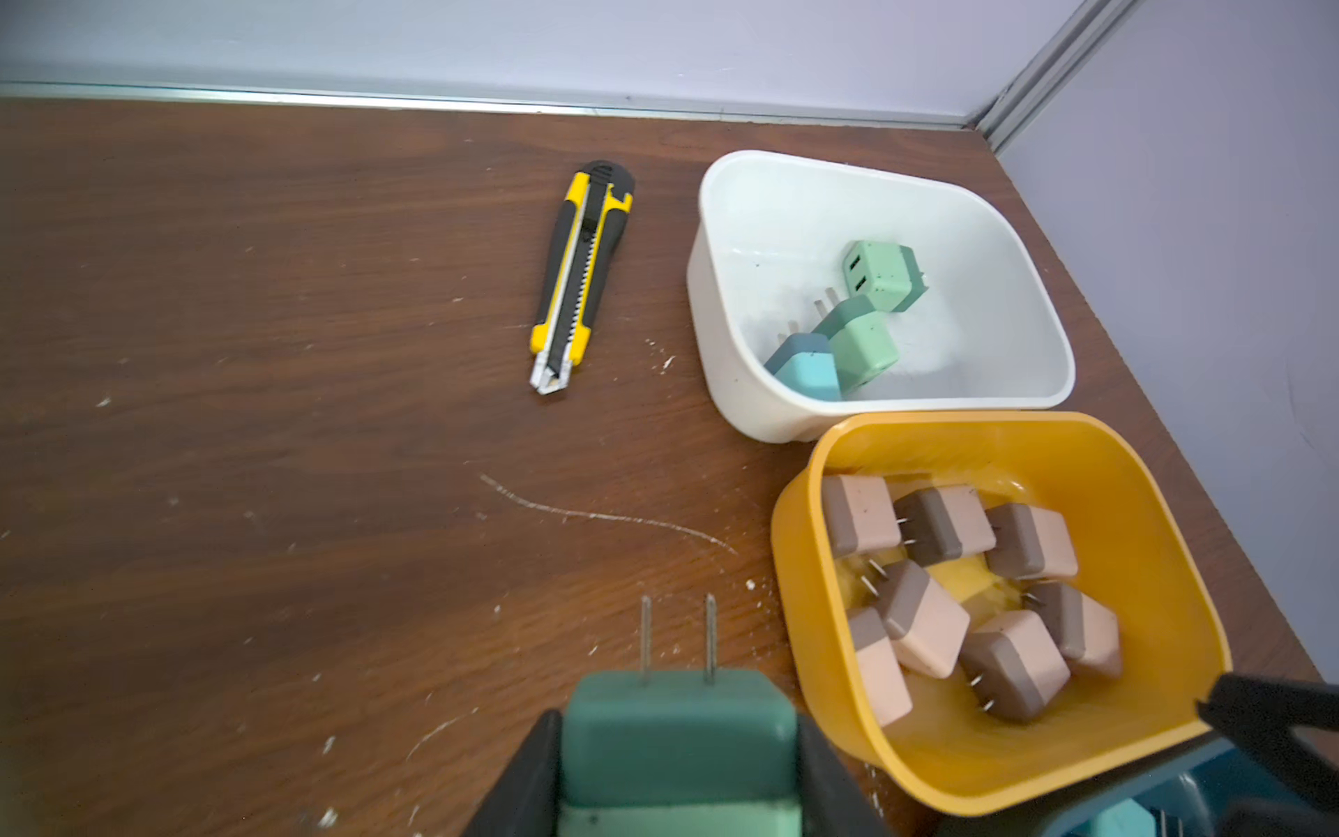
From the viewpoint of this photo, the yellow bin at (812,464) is 21.6 cm away.
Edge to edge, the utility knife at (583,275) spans 3.5 cm.
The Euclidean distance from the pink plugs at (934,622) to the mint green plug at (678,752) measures 22.4 cm.
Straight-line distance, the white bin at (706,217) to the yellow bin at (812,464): 13.6 cm.
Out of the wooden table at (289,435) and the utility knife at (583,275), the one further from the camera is the utility knife.
